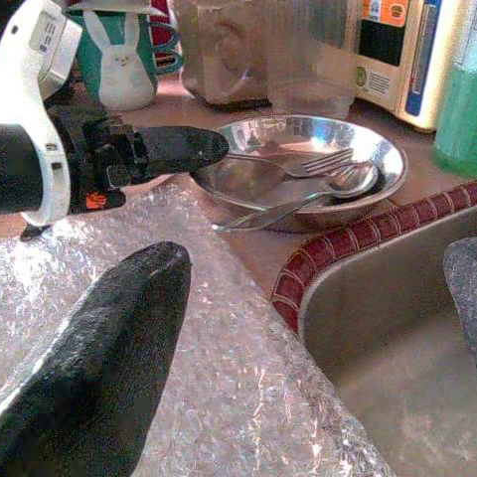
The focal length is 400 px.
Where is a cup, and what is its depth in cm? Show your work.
Pixel: (115, 54)
Endpoints: (80, 65), (173, 48)
Span in pixels = sqrt((173 - 80)^2 + (65 - 48)^2) = 95 px
Actual span ≈ 9.7 cm
Depth = focal length * actual span / span in pixels = 400 * 9.7 / 95 = 40.8 cm
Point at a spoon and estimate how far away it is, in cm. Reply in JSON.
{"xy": [349, 183], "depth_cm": 29.5}
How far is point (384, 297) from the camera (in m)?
0.309
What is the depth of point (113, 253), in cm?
21.9
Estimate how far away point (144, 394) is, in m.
0.071
